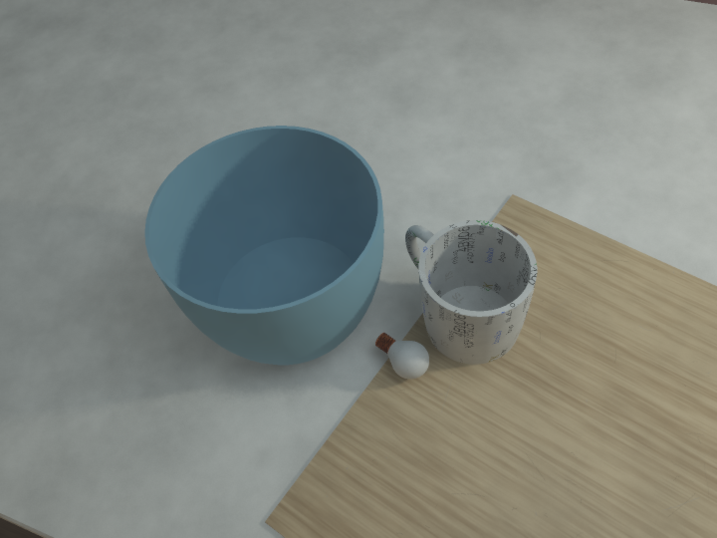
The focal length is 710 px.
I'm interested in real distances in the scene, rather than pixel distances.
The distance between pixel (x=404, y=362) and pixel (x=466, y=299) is 94 millimetres.
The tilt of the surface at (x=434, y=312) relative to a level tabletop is 89 degrees.
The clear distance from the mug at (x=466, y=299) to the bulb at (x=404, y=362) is 11 millimetres.
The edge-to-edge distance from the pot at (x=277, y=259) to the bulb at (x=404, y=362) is 20 millimetres.
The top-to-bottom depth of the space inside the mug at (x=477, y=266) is 82 millimetres.
